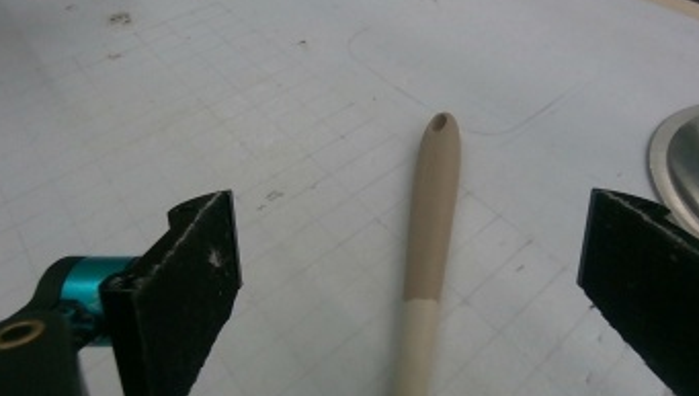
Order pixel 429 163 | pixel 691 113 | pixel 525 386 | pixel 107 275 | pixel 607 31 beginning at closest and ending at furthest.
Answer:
pixel 107 275, pixel 525 386, pixel 429 163, pixel 691 113, pixel 607 31

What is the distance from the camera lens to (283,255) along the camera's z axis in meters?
0.214

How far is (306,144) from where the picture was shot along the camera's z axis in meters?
0.262

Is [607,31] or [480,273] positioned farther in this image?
[607,31]

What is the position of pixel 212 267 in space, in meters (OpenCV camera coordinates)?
(-0.027, 0.014, 0.087)

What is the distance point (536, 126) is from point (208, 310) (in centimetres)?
23.6

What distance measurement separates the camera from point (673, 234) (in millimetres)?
73

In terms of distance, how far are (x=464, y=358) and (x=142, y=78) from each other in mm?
272

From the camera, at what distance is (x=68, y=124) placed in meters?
0.282

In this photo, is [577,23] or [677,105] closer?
[677,105]

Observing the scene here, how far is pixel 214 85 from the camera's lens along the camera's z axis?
0.990 feet

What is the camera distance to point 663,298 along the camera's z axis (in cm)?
7.4

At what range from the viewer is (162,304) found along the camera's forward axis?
0.069m

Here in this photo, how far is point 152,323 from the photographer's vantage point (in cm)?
6.6

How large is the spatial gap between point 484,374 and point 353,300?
0.203ft

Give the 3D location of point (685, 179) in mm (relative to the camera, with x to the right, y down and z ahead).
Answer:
(177, -10, 228)

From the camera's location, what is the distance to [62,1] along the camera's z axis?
1.272 feet

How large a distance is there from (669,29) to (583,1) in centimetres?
6.8

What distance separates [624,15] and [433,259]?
0.286 meters

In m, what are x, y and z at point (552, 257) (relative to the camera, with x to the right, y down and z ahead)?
(0.096, 0.028, 0.207)

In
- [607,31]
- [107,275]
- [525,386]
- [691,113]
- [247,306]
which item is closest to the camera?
[107,275]

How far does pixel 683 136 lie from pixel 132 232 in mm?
306

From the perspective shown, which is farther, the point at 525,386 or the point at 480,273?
the point at 480,273
